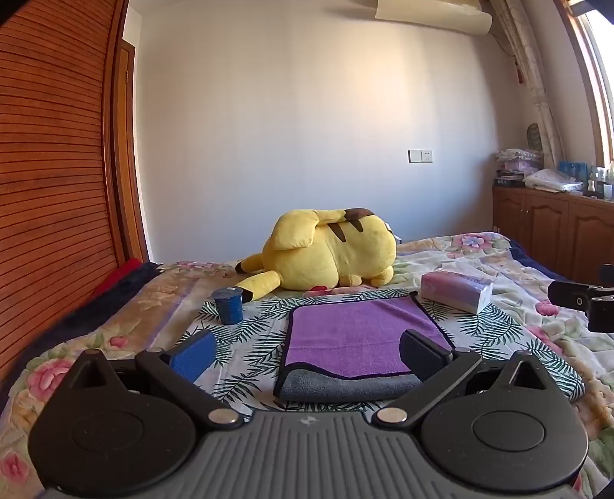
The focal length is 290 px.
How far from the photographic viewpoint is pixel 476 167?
5.401 feet

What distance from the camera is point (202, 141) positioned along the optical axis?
1610mm

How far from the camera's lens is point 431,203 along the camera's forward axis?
173.0cm

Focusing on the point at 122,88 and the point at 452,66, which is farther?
the point at 452,66

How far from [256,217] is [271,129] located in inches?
22.00

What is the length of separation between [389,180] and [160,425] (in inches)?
71.71

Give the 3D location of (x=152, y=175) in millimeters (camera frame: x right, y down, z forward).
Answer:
(-1072, -614, 1657)

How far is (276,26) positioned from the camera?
1382 mm

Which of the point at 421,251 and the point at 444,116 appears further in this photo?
the point at 444,116

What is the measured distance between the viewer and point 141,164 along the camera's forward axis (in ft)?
5.345

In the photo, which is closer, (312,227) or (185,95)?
(312,227)

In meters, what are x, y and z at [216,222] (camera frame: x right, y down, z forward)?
(-0.608, -0.285, 1.766)

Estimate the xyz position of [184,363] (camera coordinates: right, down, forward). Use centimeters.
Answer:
(-4.9, 3.8, 10.0)

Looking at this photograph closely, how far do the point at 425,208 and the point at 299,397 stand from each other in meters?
1.693

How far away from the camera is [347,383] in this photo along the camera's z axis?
0.352 meters

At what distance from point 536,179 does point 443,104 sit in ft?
2.562

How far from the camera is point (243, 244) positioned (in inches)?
71.30

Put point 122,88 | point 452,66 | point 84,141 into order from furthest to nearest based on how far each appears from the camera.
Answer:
point 452,66 → point 122,88 → point 84,141

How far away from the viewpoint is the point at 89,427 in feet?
0.144

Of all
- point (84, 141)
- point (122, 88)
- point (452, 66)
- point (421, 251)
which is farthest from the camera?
point (452, 66)

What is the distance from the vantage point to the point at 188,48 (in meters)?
1.397

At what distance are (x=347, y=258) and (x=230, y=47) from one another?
168.1 centimetres

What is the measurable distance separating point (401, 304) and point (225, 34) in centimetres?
197.3
